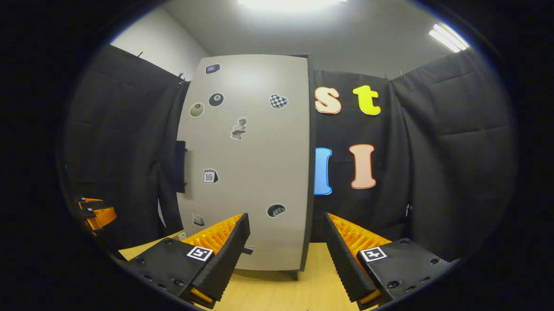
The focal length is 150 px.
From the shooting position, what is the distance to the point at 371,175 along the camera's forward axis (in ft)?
2.81

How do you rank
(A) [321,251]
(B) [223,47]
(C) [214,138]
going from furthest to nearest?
(B) [223,47] > (A) [321,251] > (C) [214,138]

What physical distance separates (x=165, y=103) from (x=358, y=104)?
5.318 ft

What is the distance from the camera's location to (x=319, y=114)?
970 mm

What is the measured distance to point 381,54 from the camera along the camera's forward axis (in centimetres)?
107.1

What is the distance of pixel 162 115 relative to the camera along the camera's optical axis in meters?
0.98

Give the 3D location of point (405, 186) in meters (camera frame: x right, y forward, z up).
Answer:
(0.863, 0.715, -0.247)

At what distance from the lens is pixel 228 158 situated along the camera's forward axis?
38.0 cm

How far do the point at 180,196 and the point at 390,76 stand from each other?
6.106 feet

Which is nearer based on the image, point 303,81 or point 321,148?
point 303,81

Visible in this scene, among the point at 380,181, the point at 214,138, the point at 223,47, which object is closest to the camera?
the point at 214,138

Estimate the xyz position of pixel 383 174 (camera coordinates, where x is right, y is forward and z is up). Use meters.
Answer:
(0.719, 0.828, -0.152)

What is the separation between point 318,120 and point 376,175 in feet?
1.92

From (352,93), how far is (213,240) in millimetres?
1279

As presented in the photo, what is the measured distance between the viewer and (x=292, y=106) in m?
0.39

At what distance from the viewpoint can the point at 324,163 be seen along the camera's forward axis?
0.90 meters

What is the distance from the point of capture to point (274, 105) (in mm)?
389

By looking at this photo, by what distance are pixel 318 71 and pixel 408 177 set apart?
1212mm

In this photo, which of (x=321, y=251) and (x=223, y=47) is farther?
(x=223, y=47)

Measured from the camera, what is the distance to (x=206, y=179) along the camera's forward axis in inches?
14.71

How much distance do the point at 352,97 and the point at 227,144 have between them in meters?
1.06

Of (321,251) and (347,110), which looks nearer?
(321,251)

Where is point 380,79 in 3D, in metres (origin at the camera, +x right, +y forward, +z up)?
(0.958, 0.985, 0.822)
